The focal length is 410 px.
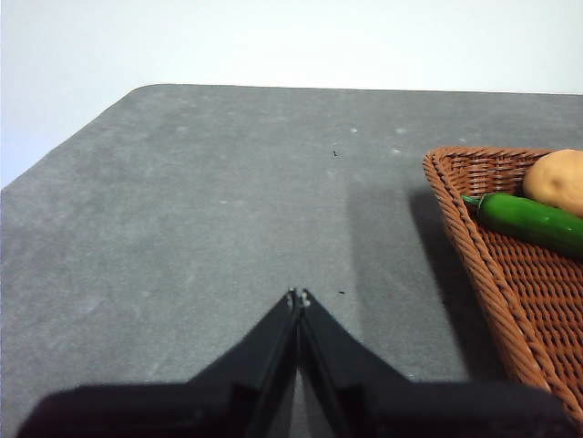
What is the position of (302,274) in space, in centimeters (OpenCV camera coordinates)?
(0.4, 4.2, 32.1)

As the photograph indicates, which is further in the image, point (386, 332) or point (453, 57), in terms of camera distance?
point (453, 57)

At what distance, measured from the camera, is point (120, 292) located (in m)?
0.30

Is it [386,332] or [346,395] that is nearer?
[346,395]

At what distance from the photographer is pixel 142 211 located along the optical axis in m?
0.39

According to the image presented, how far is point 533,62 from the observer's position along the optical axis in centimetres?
72.2

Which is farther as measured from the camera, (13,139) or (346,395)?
(13,139)

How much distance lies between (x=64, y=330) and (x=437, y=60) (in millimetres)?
694

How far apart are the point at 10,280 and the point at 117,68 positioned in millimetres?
531

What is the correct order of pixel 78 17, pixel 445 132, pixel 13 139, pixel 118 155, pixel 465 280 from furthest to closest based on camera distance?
pixel 13 139
pixel 78 17
pixel 445 132
pixel 118 155
pixel 465 280

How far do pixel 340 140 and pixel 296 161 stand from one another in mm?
89

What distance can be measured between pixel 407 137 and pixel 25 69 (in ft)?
2.17

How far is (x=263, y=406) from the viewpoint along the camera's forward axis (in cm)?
7.6

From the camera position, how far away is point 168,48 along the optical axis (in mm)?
714

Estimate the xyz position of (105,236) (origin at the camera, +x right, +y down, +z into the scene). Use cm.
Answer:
(-16.5, 1.5, 35.6)

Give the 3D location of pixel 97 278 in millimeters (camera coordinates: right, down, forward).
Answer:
(-151, 44, 312)

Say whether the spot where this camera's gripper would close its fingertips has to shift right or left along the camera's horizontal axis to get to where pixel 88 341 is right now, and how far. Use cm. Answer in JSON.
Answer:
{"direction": "left", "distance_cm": 13.3}

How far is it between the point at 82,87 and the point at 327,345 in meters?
0.80

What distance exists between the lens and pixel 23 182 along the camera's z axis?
0.44 meters

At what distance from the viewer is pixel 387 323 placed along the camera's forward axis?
0.28 meters

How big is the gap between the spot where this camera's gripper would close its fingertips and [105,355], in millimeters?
184

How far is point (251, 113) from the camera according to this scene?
628 millimetres

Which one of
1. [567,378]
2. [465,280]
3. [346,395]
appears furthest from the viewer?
[465,280]

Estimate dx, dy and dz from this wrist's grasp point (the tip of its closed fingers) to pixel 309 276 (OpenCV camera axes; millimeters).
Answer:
(7, 14, 196)

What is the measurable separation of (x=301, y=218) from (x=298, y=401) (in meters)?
0.19

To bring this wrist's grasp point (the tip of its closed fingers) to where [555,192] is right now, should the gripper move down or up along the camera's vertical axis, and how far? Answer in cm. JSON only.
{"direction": "up", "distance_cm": 5.0}

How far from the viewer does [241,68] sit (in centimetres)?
73.4
